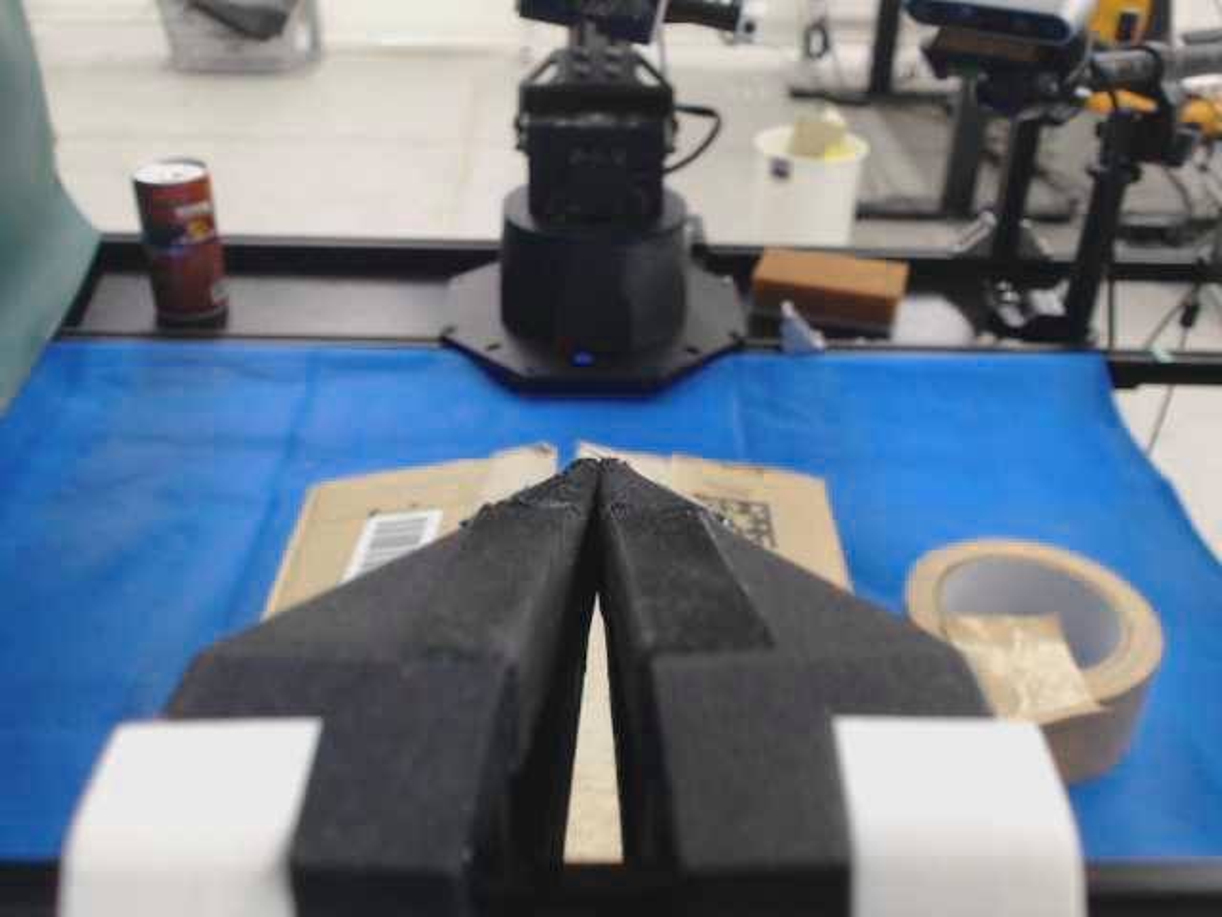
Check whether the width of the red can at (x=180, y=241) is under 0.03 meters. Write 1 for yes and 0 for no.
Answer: 0
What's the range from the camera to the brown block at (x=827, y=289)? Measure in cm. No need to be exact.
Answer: 86
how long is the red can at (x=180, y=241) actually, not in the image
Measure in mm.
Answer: 117
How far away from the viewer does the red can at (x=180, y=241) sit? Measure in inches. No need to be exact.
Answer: 33
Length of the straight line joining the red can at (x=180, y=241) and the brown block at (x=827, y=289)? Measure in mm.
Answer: 455
